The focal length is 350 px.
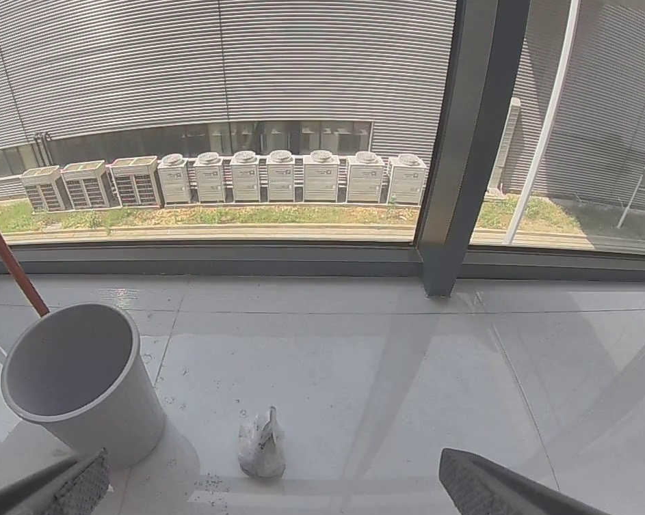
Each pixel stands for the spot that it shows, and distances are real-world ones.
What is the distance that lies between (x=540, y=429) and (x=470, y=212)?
1.592 ft

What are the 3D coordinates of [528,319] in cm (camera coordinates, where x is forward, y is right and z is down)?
(88.3, 55.4, 15.6)

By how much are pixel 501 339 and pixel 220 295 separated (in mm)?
716

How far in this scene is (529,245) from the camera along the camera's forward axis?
103.8 centimetres

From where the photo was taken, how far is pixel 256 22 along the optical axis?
2.206 feet

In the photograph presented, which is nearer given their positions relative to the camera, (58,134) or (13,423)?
(13,423)

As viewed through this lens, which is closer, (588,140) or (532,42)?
(532,42)

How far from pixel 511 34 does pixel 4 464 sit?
125.6 centimetres

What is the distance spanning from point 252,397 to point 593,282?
1121mm

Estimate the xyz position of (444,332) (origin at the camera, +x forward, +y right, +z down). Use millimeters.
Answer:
(829, 295, 177)

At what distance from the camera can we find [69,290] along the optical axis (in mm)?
858

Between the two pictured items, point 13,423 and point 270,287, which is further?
point 270,287

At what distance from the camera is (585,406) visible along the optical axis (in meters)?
0.669

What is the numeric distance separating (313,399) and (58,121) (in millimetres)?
917

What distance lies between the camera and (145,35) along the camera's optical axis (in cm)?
65.6

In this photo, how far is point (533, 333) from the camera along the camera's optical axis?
33.20 inches

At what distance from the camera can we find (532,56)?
2.372 feet

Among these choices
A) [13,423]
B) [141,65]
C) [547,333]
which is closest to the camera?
[13,423]

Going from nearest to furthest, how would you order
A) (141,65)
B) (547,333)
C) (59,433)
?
1. (59,433)
2. (141,65)
3. (547,333)

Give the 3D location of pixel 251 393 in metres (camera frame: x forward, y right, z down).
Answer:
(0.664, -0.138, 0.270)

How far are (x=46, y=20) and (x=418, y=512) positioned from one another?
1.263 meters

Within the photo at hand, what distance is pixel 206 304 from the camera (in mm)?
856

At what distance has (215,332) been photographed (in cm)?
78.4
